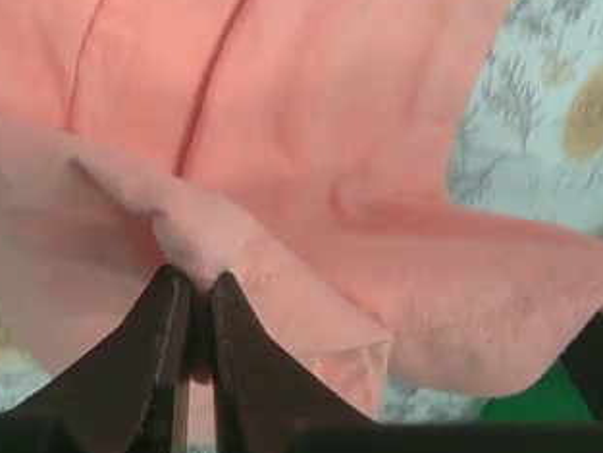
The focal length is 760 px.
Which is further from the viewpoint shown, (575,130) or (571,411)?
(571,411)

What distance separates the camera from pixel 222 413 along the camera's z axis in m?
0.079

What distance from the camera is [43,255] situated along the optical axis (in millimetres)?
183

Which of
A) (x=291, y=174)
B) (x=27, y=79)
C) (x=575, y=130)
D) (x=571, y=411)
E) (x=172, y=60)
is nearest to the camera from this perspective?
(x=27, y=79)

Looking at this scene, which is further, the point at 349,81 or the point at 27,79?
the point at 349,81

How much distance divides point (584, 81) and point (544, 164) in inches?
1.53

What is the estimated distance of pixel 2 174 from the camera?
0.574 ft

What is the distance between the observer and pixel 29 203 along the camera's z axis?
18.0 cm

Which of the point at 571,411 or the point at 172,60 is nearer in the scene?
the point at 172,60

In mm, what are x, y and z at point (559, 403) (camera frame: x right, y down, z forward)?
(125, 87, 393)

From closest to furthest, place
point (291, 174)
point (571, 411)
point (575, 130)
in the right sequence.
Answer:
point (291, 174), point (575, 130), point (571, 411)

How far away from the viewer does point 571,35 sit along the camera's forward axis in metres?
0.320

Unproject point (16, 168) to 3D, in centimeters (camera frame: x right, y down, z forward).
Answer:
(-6.9, -1.4, 17.4)

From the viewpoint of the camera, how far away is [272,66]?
0.775ft

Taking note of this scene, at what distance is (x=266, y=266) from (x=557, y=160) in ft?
0.774

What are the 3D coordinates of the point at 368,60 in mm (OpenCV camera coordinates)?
(22, -56, 259)

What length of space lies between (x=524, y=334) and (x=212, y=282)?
3.84 inches

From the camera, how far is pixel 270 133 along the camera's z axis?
244 millimetres

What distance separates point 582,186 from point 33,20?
27.7cm

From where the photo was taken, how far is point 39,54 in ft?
0.625

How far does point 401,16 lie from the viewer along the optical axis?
261 mm

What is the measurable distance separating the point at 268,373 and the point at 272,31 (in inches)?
6.27

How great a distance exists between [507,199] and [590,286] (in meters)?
0.143
